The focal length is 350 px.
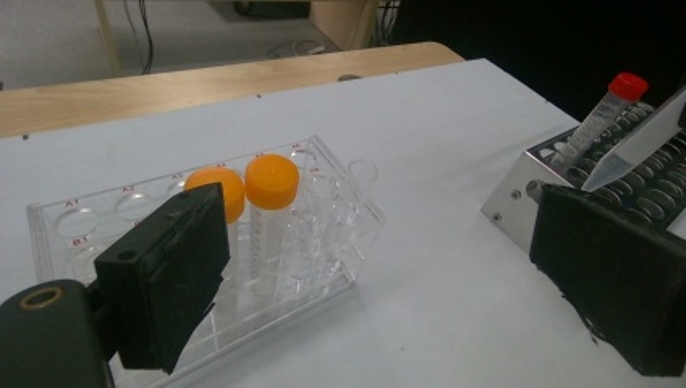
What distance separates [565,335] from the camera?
25.3cm

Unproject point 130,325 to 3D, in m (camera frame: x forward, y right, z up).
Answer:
(0.062, -0.038, -0.023)

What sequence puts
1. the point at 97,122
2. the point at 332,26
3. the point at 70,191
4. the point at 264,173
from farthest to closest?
the point at 332,26 > the point at 97,122 > the point at 70,191 > the point at 264,173

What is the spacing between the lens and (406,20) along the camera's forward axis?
4.651 feet

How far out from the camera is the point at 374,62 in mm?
534

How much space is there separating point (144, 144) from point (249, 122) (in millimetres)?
95

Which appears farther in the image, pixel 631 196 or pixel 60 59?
pixel 60 59

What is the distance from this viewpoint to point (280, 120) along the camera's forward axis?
0.357m

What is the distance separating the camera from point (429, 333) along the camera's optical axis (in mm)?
233

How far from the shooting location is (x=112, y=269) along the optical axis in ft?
0.192

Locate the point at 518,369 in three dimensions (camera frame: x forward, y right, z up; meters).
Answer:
(0.229, 0.115, -0.115)

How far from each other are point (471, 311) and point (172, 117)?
306 mm

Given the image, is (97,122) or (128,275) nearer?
(128,275)

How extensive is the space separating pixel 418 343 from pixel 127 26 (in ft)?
6.911

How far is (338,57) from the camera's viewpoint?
522 mm

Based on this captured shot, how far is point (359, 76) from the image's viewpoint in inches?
19.47

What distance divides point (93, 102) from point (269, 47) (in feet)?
5.595

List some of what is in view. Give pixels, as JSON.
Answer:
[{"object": "clear plastic rack", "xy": [332, 243]}]
